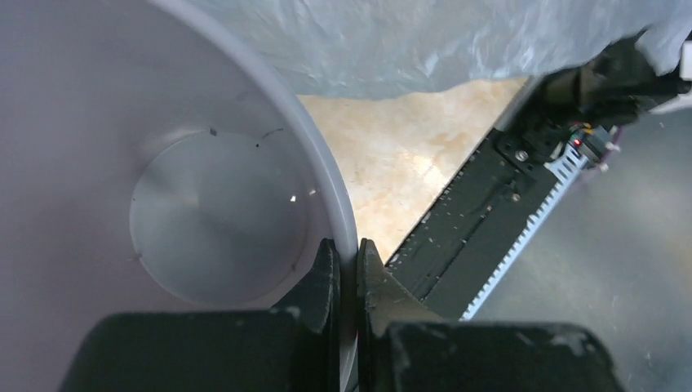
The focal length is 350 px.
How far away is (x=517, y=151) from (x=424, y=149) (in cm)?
12.1

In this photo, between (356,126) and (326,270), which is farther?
(356,126)

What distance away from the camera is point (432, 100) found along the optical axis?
433 mm

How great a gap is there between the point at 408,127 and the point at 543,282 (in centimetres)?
27.0

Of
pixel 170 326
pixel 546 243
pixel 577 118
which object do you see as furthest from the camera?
pixel 546 243

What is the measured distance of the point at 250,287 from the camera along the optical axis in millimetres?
196

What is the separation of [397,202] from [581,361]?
1.316ft

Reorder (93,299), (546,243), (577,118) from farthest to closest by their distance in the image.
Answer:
(546,243) > (577,118) > (93,299)

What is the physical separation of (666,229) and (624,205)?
77mm

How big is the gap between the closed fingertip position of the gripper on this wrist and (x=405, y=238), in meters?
0.293

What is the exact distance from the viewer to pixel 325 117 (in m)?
0.412

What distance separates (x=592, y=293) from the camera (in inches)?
18.56

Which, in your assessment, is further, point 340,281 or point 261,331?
point 340,281

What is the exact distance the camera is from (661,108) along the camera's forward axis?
1.062 feet

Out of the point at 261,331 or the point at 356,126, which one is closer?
the point at 261,331

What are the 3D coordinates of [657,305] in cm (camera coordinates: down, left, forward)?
(15.4, -43.0, 49.0)

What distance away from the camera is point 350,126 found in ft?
1.367

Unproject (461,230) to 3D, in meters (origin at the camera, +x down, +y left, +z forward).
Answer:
(0.043, -0.137, 0.439)

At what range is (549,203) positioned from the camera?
458 millimetres

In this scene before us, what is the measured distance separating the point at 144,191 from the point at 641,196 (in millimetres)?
593

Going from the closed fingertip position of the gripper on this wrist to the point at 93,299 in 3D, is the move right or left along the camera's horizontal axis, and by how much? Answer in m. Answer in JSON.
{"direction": "left", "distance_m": 0.140}

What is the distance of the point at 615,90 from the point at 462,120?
0.157 metres

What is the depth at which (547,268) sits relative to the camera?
0.460m

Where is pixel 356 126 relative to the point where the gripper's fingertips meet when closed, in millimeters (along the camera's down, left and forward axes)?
(-101, -5, 269)

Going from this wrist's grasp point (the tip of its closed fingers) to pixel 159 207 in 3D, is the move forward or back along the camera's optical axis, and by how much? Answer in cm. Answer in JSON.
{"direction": "forward", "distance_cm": 6.1}

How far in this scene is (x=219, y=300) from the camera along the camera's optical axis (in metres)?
0.203

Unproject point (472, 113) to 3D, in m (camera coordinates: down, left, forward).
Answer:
(-0.103, -0.151, 0.442)
